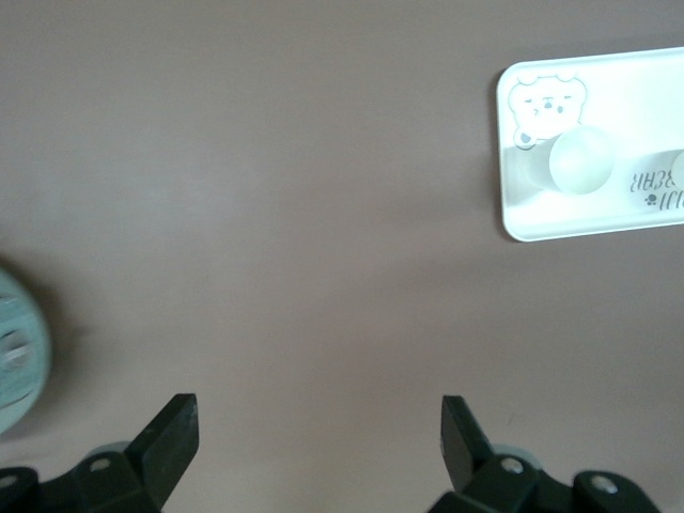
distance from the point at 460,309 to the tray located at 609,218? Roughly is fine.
Approximately 0.23 m.
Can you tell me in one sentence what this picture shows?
A black two-fingered gripper is over a plain greyish surface, with a white tray bearing a cartoon bear drawing on the right and part of a round pale teal object on the left.
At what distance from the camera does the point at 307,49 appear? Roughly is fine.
Approximately 0.49 m.
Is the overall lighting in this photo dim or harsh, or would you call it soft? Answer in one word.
Soft
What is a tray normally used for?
Holding or carrying items
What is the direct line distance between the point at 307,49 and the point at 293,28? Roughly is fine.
Approximately 0.03 m.
